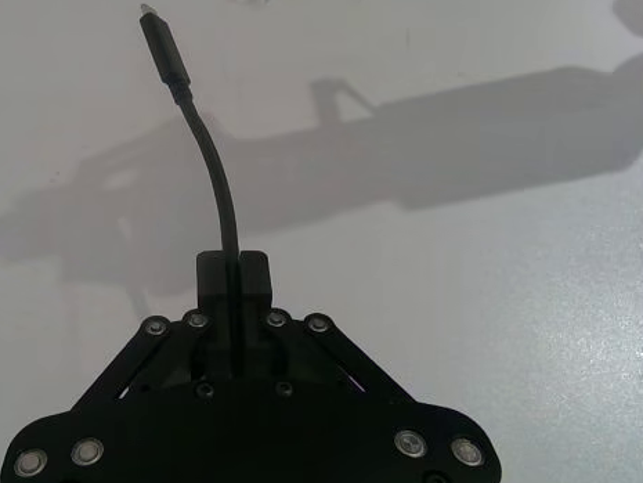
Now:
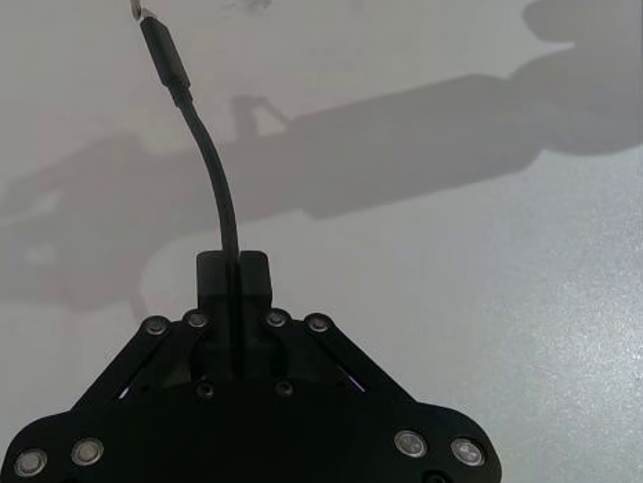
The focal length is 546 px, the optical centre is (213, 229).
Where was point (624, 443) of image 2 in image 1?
[627, 441]
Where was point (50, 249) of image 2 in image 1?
[50, 245]
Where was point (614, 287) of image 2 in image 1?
[618, 283]
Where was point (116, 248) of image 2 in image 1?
[117, 244]
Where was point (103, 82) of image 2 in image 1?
[102, 77]
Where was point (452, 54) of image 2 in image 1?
[455, 49]
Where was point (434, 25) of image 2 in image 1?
[437, 19]
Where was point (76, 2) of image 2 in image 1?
out of view
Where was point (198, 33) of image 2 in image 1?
[199, 28]
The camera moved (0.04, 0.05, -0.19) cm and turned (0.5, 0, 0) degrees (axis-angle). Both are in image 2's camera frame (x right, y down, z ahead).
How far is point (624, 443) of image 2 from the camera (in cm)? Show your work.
Match in image 1: (627, 441)
Lens distortion: too large to triangulate
Depth by eye ≈ 21.7 cm
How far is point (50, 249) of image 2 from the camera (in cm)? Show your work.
Match in image 1: (50, 245)
Lens distortion: small
Corrected for the turn = (50, 245) rotated by (-0.5, 0, 0) degrees = (50, 250)
Disparity in y = 250 - 249 = 1 px, too small to triangulate
Depth by eye ≈ 31.4 cm
